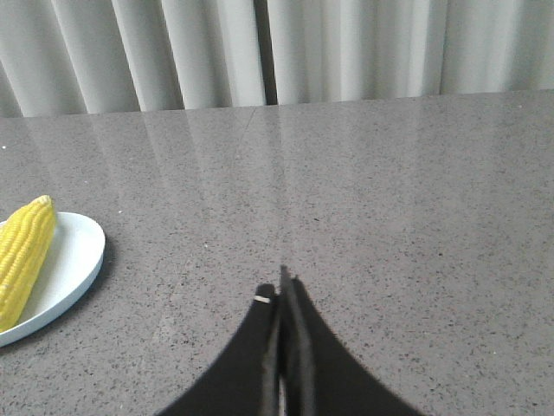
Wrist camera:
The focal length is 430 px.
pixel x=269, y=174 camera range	548 mm
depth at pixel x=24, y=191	576 mm
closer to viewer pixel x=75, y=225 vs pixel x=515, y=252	Pixel x=515, y=252
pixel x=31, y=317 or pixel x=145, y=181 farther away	Pixel x=145, y=181
